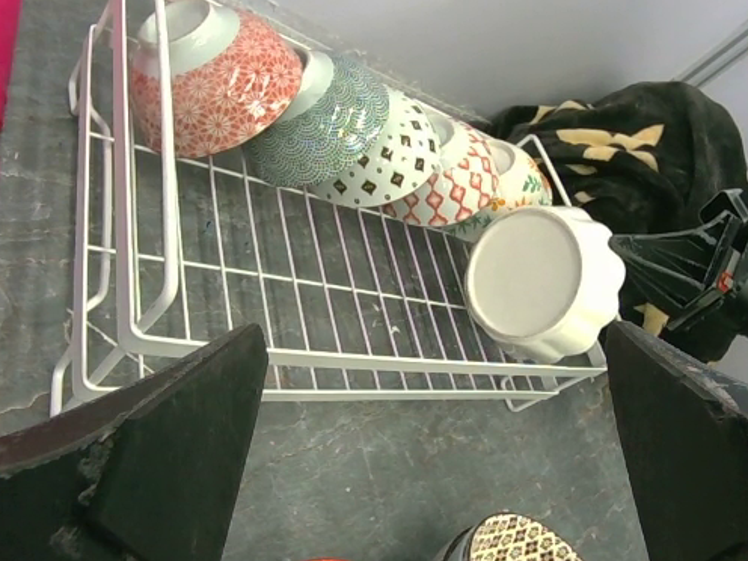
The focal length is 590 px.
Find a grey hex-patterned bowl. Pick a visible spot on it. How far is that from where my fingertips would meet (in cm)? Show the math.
Where the fingertips would meet: pixel (431, 336), depth: about 14.9 cm
Grey hex-patterned bowl: pixel (306, 148), depth: about 39.9 cm
Forward = object depth - fingertip depth = 39.9 - 14.9 = 25.0 cm
Right of the fingertips: about -8.9 cm
Down from the fingertips: about -9.5 cm
Distance = sqrt(forward^2 + right^2 + down^2) = sqrt(25.0^2 + (-8.9)^2 + (-9.5)^2) = 28.2 cm
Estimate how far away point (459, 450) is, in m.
0.491
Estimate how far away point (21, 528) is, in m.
0.062
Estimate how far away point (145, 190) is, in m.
0.411
